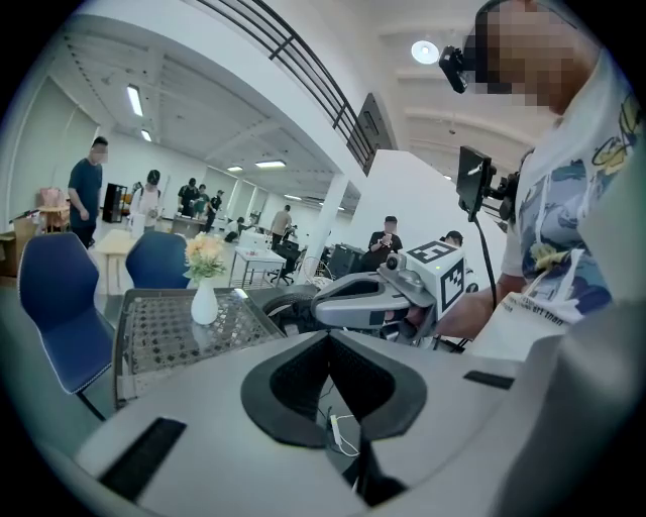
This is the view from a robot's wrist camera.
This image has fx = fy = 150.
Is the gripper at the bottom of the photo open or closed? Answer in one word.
Open
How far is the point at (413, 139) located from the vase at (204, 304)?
roughly 23.4 ft
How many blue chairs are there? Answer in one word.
Two
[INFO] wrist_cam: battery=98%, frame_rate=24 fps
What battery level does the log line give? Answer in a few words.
98%
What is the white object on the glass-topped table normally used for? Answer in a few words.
Holding flowers
